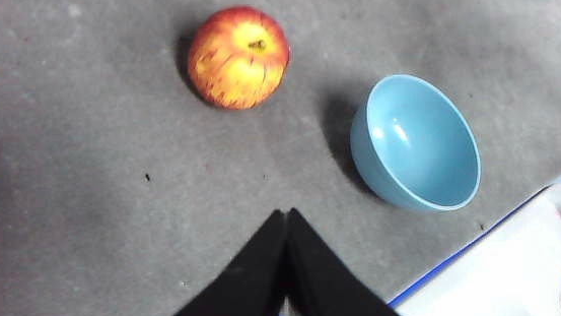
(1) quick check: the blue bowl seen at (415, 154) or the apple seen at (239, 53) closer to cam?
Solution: apple
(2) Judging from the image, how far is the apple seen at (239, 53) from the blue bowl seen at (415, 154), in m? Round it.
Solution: 0.21
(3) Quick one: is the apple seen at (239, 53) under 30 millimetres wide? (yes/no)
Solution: No
